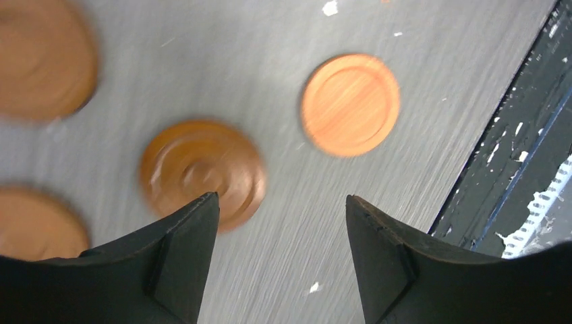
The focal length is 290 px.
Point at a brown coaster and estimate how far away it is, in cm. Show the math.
Pixel: (201, 158)
Edges: (141, 156), (264, 189)
Span in the image = √((264 − 141)² + (189 − 156)²) = 127 px
True span ≈ 10.8 cm
Depth = focal length × true span ÷ span in the image = 290 × 10.8 ÷ 127 = 24.7 cm
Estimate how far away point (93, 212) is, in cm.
26.1
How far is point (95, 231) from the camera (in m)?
0.27
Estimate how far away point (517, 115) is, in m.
0.29
